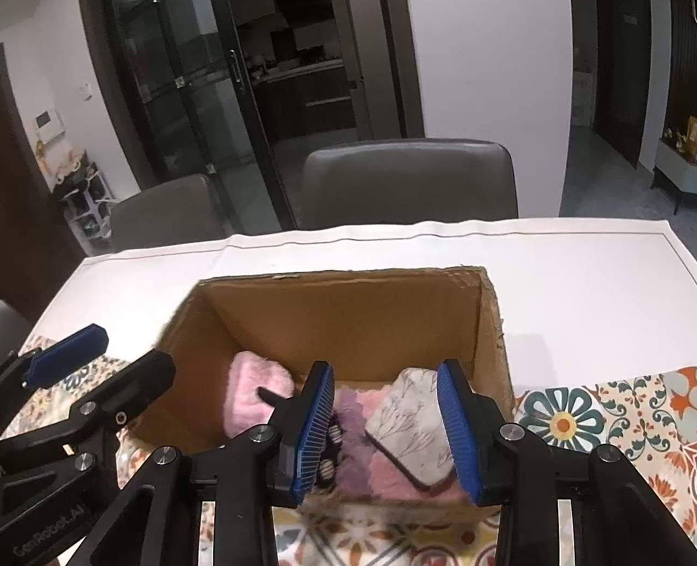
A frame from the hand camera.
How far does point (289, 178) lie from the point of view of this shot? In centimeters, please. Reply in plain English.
Looks like 250 cm.
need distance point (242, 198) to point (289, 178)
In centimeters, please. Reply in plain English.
The distance is about 86 cm.
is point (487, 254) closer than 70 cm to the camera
Yes
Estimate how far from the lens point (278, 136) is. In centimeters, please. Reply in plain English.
321 cm.
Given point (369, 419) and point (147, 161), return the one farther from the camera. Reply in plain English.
Point (147, 161) is more distant.
